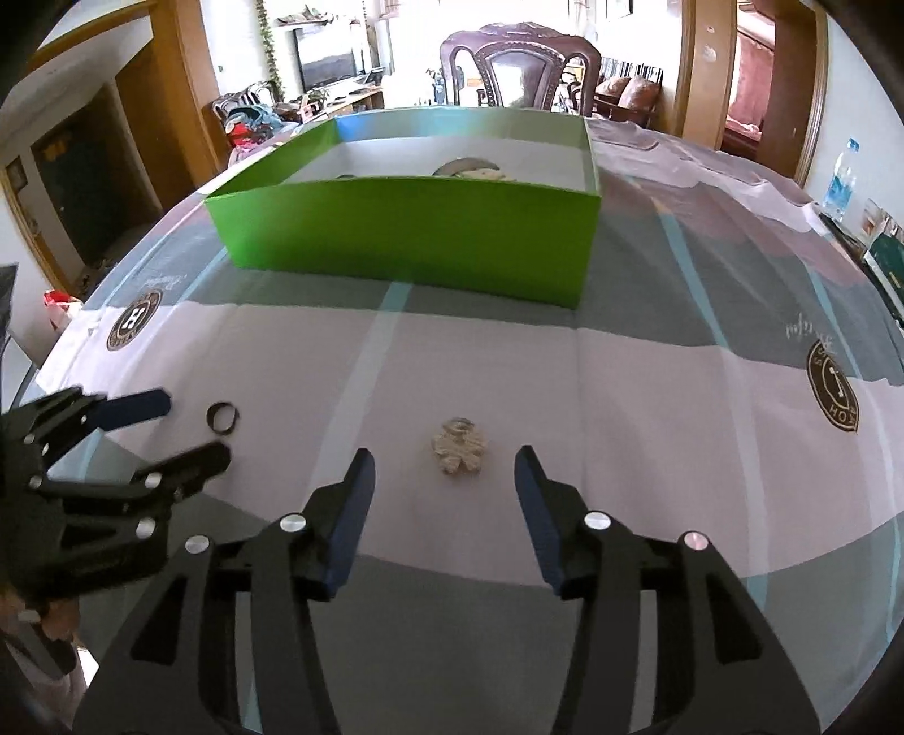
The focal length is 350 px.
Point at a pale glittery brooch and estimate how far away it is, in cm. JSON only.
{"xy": [459, 445], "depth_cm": 14.5}
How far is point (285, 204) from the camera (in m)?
0.185
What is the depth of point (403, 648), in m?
0.097
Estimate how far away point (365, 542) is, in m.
0.124
